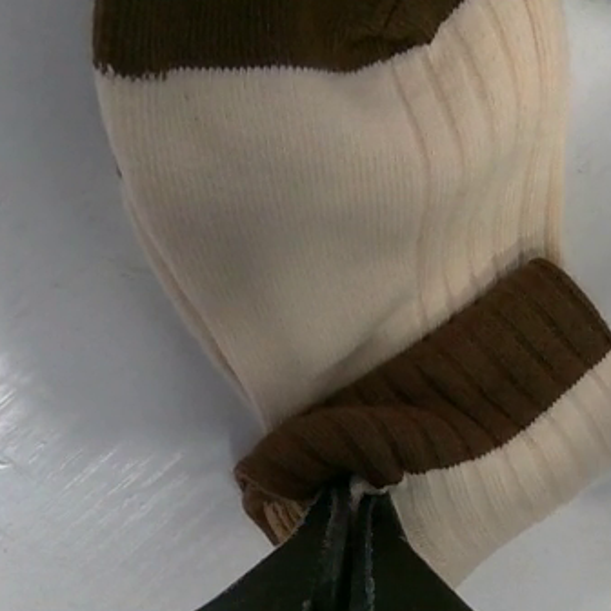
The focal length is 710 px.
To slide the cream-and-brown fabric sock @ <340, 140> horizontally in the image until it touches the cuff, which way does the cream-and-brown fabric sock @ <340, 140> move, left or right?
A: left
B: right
B
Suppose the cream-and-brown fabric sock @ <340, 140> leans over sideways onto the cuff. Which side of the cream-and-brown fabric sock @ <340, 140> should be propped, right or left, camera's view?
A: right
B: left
A
